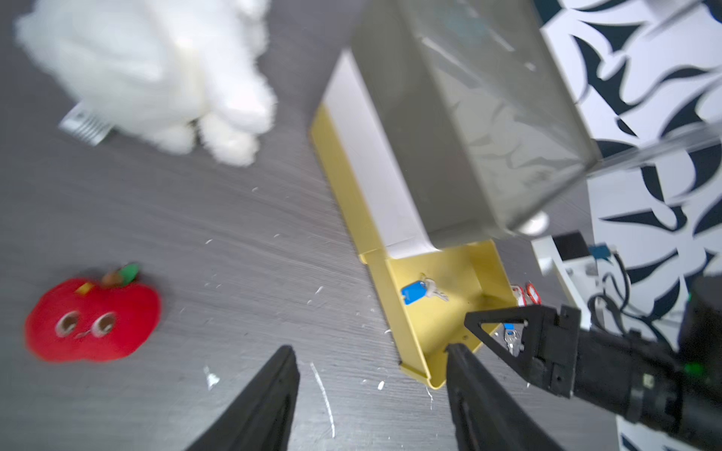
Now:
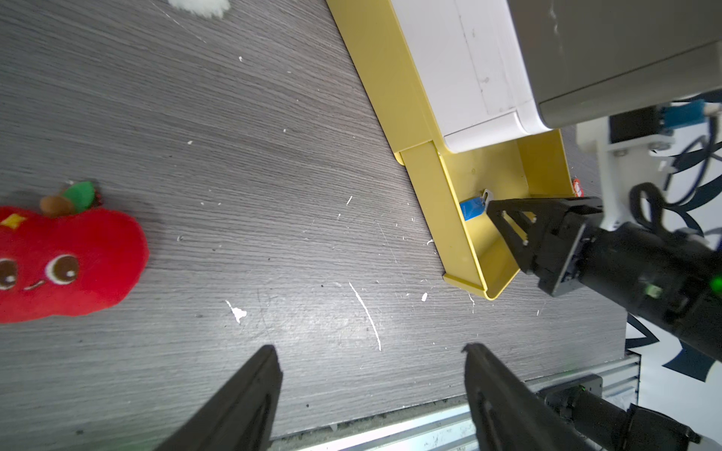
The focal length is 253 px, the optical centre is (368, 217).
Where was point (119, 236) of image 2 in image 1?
[145, 304]
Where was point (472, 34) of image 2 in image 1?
[393, 191]
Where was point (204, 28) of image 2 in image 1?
[235, 171]
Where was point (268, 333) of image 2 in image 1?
hidden
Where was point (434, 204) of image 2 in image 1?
[388, 298]
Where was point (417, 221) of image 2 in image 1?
[376, 312]
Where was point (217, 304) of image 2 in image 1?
[197, 369]
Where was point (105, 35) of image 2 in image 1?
[175, 176]
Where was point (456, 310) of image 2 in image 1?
[413, 403]
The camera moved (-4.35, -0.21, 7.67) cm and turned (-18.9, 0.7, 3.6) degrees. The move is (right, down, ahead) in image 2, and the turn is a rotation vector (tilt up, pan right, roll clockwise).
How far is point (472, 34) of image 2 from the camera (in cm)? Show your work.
In image 1: (393, 191)
Lens distortion: small, but non-square pixels can throw off triangulation
Depth ~ 15.0 cm
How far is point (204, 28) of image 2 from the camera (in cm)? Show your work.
In image 1: (235, 171)
Lens distortion: small, but non-square pixels can throw off triangulation
Depth ~ 18.6 cm
